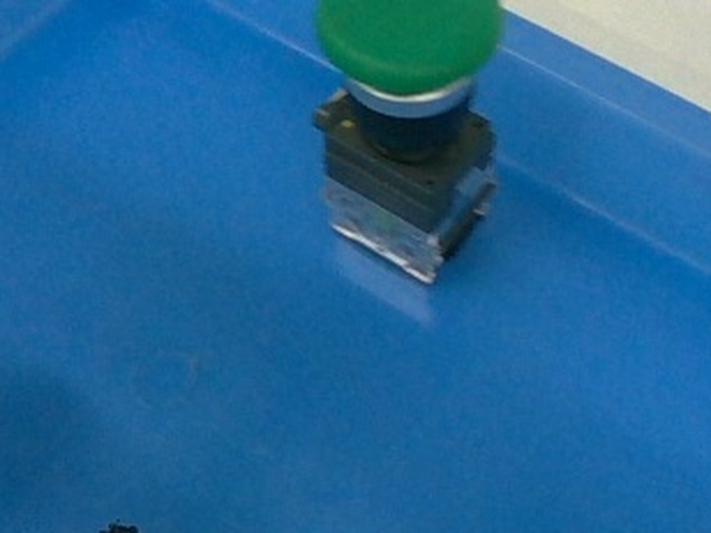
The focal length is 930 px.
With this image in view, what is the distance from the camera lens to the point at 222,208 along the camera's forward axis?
25.8 cm

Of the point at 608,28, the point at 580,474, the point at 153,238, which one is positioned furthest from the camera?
the point at 608,28

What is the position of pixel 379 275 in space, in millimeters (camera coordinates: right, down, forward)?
(7, 3, 243)

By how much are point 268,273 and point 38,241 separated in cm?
6.3

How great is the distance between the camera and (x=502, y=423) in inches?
8.66

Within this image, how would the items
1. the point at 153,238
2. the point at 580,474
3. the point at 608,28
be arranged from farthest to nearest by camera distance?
the point at 608,28, the point at 153,238, the point at 580,474

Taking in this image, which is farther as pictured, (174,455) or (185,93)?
(185,93)

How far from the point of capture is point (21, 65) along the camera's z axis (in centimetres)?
29.0

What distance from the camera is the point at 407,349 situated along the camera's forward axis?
0.232 meters

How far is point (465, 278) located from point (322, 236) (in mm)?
40

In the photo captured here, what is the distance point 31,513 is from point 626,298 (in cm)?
15.4

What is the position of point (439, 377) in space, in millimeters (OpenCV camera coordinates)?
(21, 28, 227)

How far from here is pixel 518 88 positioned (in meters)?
0.248

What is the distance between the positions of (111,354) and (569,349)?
0.114 m

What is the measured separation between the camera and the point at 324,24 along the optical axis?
0.626 feet

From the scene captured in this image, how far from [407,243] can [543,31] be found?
0.229 ft

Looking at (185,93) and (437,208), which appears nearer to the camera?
(437,208)

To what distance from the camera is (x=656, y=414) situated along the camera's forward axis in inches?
8.64

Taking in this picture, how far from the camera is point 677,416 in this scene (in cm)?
21.9

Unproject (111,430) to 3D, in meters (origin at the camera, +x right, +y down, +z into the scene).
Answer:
(-0.058, 0.040, 0.225)

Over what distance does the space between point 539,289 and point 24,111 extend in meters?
0.156

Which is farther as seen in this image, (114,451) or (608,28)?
(608,28)

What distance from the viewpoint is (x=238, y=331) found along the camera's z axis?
0.237 m
